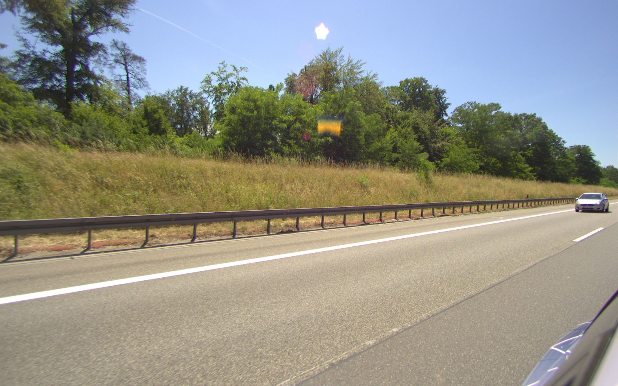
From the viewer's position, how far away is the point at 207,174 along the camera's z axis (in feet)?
45.4

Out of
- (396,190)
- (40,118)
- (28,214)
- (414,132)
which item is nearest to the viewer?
(28,214)

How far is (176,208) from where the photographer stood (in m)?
11.1

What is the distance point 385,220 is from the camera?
15.1 metres

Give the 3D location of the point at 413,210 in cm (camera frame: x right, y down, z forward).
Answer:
(651, 122, 1915)

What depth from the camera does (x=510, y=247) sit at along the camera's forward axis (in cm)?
845

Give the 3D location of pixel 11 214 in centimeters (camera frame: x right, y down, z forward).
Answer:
(-768, 64, 835)

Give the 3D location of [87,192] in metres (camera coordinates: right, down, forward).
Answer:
(-6.90, 0.10, 10.16)

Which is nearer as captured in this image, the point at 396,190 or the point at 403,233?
the point at 403,233

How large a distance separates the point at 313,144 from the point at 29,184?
22.4m

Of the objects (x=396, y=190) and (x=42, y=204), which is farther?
(x=396, y=190)

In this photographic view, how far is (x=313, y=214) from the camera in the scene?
1251 centimetres

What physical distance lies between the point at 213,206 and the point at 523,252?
9536 millimetres

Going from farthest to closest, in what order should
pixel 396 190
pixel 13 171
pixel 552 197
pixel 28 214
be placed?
1. pixel 552 197
2. pixel 396 190
3. pixel 13 171
4. pixel 28 214

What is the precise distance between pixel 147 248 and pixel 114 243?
0.97m

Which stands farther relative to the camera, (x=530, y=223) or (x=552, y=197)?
(x=552, y=197)

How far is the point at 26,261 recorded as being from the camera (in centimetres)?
673

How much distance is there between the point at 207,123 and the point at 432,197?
190 feet

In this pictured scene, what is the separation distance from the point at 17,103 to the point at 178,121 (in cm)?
4721

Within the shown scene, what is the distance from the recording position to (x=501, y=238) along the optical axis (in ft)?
32.8

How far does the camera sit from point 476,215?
19124mm

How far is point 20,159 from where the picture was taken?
34.0 feet

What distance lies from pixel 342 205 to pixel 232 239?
776cm
